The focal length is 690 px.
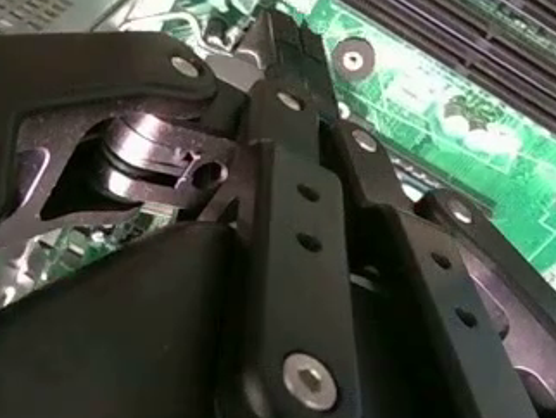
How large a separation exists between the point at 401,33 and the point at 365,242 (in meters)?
0.080

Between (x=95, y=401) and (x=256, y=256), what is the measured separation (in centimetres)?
2.7

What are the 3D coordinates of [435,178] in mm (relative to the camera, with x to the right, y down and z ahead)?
(45, -9, 201)

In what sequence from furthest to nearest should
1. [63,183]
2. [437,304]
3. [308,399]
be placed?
[63,183] → [437,304] → [308,399]

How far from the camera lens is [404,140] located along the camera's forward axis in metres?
0.196

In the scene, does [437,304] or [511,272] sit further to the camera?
[511,272]

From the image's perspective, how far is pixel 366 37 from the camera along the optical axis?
182mm

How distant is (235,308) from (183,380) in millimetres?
11

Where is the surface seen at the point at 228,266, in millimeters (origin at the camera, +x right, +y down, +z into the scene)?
(-6, 7, 89)

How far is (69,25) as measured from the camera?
0.486 ft

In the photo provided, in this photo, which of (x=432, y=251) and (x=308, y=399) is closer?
(x=308, y=399)

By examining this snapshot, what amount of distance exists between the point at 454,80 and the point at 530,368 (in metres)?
0.091

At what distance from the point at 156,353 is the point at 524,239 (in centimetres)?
16.1

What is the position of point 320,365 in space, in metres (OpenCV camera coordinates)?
(0.004, 0.016, 0.073)

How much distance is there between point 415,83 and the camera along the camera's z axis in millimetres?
187

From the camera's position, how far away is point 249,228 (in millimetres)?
90

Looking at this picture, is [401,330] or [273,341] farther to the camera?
[401,330]

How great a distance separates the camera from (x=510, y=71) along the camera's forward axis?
0.579 ft

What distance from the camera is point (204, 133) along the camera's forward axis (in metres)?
0.118

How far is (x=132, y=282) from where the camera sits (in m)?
0.078

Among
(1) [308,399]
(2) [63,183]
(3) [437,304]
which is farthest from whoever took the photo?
(2) [63,183]

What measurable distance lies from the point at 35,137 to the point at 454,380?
63mm

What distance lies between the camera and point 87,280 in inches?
2.97
